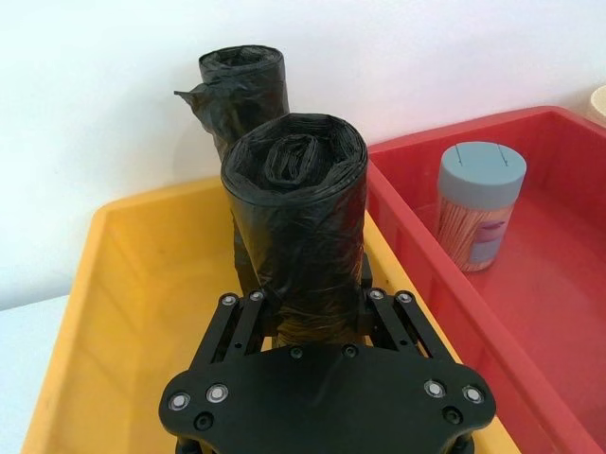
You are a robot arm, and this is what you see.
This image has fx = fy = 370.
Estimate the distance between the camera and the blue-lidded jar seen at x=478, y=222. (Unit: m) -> 0.236
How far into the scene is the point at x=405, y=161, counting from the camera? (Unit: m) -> 0.284
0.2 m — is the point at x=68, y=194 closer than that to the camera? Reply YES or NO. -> NO.
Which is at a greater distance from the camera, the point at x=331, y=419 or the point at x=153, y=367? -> point at x=153, y=367
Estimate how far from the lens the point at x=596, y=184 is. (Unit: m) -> 0.276
